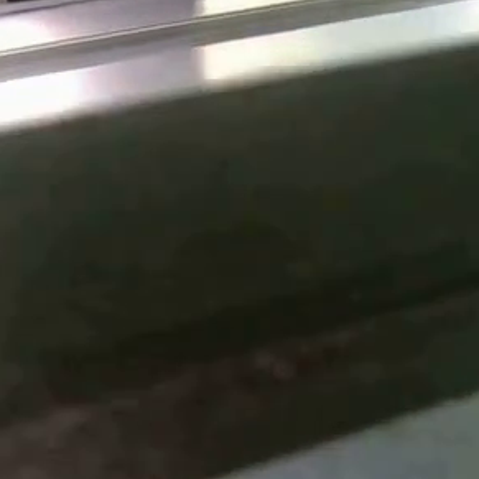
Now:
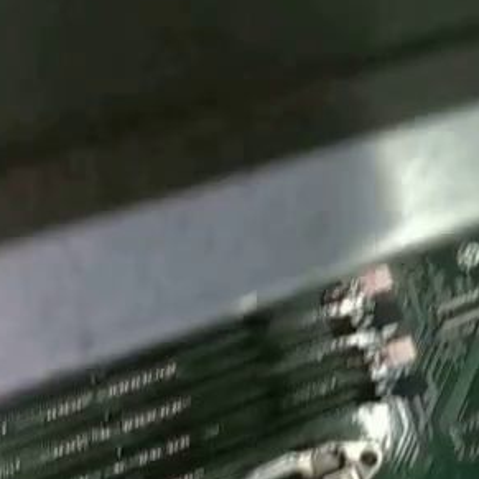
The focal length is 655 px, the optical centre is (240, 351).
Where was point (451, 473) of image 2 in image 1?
out of view
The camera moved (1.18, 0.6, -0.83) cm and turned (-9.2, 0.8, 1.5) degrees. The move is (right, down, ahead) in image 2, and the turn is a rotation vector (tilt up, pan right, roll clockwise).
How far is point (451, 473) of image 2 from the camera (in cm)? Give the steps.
In image 1: out of view, so can't triangulate
Estimated depth ≈ 20.3 cm
